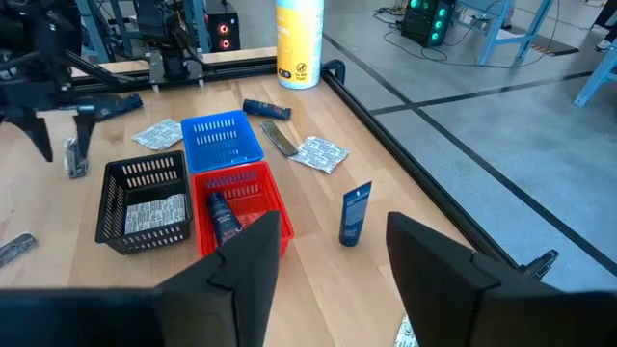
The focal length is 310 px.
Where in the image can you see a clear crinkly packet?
(153, 214)

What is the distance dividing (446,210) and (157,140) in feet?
1.75

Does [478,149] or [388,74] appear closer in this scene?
[478,149]

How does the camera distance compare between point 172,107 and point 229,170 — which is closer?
point 229,170

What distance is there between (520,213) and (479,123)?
0.90 metres

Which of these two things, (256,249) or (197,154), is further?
(197,154)

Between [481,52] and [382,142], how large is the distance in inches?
137.08

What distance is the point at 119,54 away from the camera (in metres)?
2.71

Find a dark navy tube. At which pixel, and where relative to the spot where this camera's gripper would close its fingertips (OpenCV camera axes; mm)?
(224, 217), offset (-126, 45, 326)

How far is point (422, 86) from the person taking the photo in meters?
2.71

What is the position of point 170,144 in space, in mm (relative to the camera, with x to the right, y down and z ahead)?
(-260, -52, 593)

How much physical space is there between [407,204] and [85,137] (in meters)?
0.52

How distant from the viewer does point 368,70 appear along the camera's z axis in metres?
2.92

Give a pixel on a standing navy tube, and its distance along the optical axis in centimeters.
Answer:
(356, 214), 40.4 centimeters

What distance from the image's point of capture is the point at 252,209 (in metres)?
0.49

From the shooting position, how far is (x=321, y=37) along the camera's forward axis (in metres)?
0.73

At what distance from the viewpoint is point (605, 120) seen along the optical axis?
7.922ft

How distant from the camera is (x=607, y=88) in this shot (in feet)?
9.34

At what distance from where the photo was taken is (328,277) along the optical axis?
40.3 cm

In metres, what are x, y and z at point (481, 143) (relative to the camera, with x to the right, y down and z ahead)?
(1.177, -0.192, 2.099)
